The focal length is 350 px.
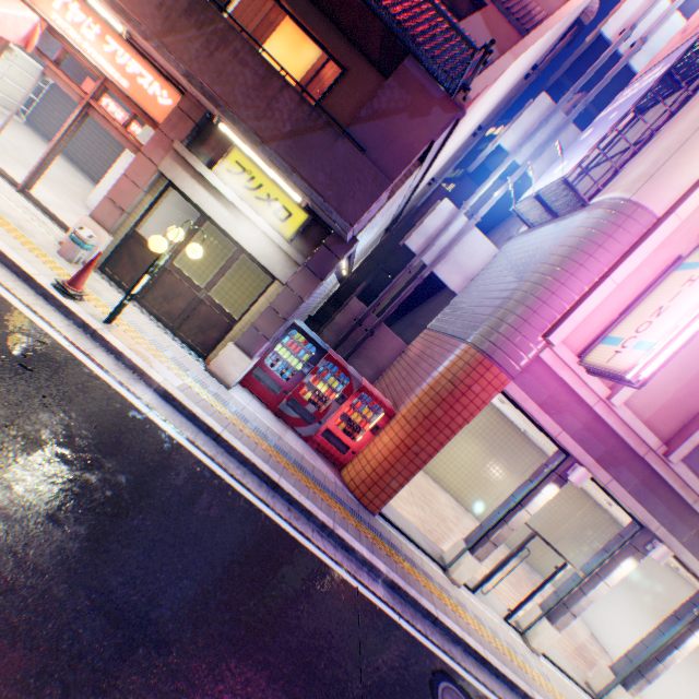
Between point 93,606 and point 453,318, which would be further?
point 453,318

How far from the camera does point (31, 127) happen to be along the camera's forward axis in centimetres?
1302

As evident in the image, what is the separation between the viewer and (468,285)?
40.4 ft

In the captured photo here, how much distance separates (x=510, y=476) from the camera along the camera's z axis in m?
16.2

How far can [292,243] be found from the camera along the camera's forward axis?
7.66 m

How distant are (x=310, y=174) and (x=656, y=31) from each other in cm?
1393

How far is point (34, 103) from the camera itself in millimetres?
12867

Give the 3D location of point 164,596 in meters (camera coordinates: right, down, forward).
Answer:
(-1.90, 2.54, 3.59)

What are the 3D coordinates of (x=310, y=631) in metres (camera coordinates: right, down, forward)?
(-0.51, 3.71, 4.59)

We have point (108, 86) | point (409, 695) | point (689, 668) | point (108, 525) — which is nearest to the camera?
point (108, 525)

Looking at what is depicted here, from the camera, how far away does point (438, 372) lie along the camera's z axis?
27.8ft

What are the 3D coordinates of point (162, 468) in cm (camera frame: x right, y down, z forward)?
(-264, 167, 493)

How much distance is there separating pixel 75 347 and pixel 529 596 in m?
11.6

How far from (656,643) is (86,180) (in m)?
22.9

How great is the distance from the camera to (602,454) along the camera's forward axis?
8203mm

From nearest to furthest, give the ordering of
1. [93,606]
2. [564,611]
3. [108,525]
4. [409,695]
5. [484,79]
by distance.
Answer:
[93,606]
[108,525]
[409,695]
[484,79]
[564,611]

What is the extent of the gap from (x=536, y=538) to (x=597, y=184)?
50.9ft

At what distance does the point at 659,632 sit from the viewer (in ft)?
30.9

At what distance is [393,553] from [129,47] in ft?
38.6

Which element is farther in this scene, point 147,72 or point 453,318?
point 453,318

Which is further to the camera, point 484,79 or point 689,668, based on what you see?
point 689,668

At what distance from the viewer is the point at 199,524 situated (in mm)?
4629

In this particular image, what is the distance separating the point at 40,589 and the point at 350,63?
31.4 ft
